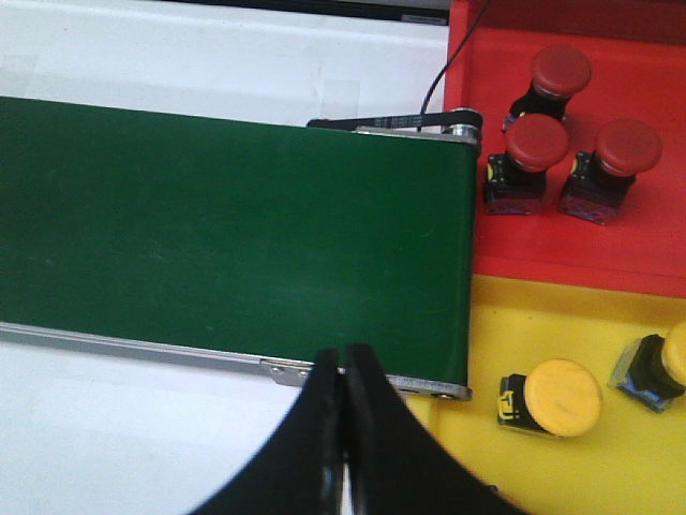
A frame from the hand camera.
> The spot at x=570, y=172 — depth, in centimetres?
Approx. 35.9 centimetres
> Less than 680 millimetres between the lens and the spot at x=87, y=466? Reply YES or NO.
YES
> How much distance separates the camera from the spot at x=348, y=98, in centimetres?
Approx. 43.4 centimetres
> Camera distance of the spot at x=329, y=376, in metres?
Approx. 0.098 metres
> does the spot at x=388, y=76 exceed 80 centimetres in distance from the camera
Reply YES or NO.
NO
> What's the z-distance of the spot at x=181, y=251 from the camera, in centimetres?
Approx. 30.8 centimetres
